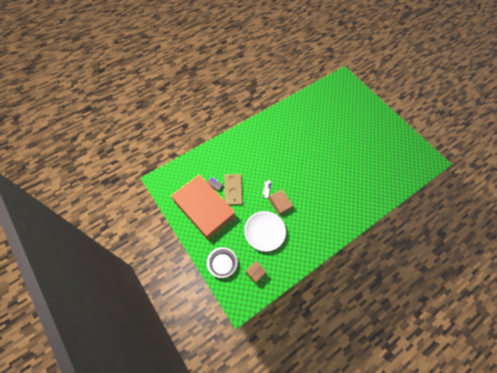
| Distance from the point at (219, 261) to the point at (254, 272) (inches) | 4.7 in |
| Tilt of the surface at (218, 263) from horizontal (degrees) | 0° |
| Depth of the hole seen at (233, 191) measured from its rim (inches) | 0.3 in |
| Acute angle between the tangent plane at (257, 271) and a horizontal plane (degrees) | 0° |
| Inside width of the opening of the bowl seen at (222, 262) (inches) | 3.3 in |
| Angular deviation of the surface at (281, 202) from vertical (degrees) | 90° |
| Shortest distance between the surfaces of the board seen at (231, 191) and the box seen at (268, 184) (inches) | 2.8 in |
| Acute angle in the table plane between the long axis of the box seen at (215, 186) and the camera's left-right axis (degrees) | 33° |
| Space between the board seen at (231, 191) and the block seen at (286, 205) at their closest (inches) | 3.6 in |
